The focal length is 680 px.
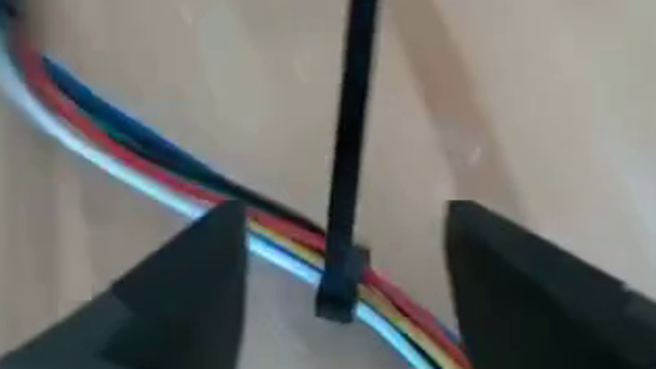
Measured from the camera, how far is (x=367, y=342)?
14.8cm

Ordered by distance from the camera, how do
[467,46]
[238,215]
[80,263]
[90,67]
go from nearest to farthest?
[238,215] → [80,263] → [90,67] → [467,46]

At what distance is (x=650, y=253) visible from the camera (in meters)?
0.17

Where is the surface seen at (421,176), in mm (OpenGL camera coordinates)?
(23, 2, -169)

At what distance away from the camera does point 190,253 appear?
8.4 centimetres

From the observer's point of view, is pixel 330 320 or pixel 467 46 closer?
pixel 330 320

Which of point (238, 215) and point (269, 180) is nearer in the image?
point (238, 215)

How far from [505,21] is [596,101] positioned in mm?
34

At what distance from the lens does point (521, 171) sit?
173 mm

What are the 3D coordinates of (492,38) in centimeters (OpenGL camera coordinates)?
(4.6, 4.2, -19.2)

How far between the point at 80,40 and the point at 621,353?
15.1 centimetres

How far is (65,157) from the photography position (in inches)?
6.18

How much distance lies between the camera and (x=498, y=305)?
0.292ft

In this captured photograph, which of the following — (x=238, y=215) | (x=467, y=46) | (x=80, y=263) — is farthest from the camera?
(x=467, y=46)

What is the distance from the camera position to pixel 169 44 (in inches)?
6.93

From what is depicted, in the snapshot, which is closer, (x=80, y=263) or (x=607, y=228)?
(x=80, y=263)

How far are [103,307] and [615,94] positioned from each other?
0.16 m

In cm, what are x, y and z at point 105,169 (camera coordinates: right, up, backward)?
(-5.2, 0.4, -15.6)

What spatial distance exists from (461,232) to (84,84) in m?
0.11

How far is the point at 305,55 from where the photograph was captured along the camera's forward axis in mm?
180

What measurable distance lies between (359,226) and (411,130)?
0.101 ft

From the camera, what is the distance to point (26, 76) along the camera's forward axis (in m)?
0.16
